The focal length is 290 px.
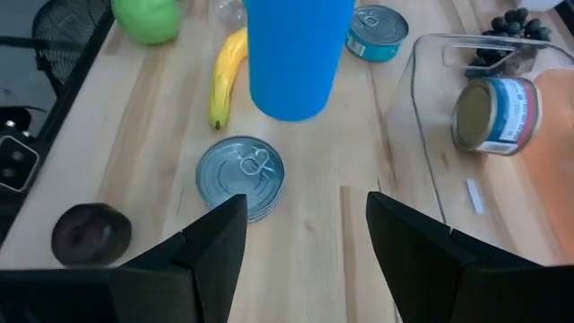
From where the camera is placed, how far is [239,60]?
0.370m

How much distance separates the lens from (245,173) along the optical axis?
11.23 inches

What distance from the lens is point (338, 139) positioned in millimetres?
347

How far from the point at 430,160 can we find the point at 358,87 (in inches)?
5.12

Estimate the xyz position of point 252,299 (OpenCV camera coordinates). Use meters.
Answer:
(-0.029, 0.124, 0.258)

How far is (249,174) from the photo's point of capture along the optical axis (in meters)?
0.285

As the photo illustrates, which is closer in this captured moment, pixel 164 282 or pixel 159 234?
pixel 164 282

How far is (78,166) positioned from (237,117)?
17.8 cm

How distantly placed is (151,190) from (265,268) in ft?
0.464

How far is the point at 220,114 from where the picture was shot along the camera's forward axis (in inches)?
12.88

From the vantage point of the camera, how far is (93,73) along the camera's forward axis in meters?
0.370

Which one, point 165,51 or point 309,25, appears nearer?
point 309,25

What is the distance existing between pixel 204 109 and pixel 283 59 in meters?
0.188

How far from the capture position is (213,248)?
6.9 cm

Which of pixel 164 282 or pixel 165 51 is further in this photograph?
pixel 165 51

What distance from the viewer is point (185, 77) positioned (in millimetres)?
377

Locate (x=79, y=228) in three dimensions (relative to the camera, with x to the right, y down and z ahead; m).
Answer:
(-0.165, 0.055, 0.231)

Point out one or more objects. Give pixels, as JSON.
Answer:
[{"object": "clear container", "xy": [429, 135]}]
